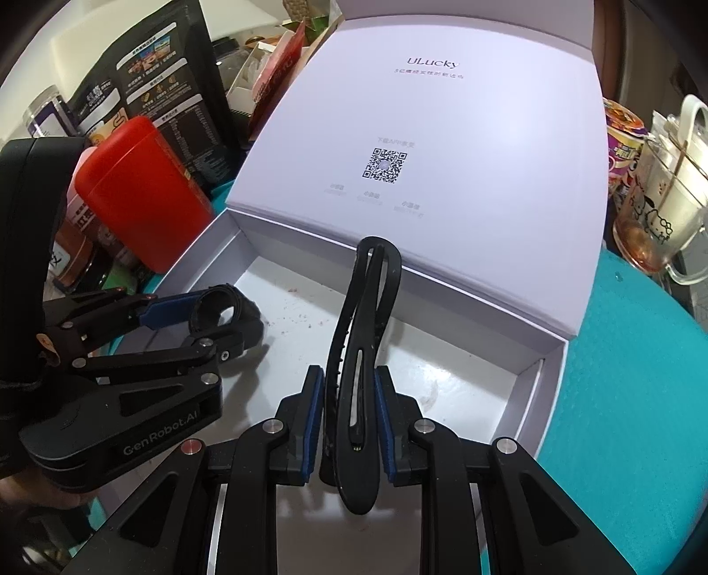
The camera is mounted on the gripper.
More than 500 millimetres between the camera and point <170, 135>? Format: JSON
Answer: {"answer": false}
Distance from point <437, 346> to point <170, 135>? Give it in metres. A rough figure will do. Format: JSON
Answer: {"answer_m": 0.32}
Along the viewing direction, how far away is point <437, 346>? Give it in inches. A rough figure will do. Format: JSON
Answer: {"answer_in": 6}
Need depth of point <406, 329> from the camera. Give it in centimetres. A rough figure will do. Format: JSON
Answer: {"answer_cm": 16}
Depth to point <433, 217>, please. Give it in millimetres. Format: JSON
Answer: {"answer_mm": 111}
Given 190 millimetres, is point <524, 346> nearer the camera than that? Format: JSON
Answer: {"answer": true}
